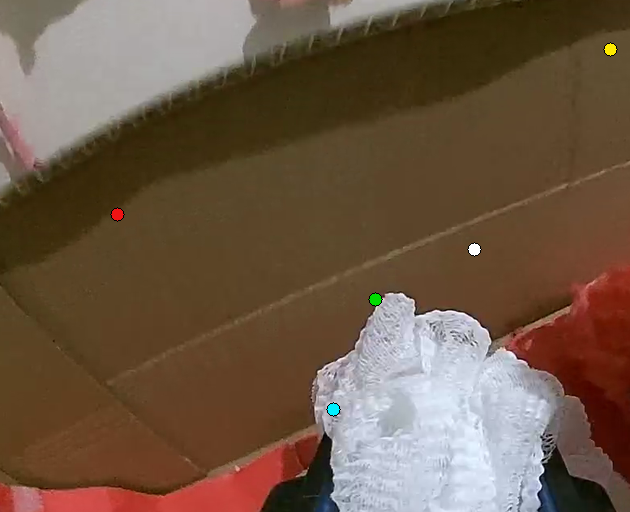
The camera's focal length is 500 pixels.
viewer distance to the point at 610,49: 118 mm
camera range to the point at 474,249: 155 mm
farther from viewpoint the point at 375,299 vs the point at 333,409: the point at 375,299
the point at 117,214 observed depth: 115 mm
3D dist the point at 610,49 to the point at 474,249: 77 mm
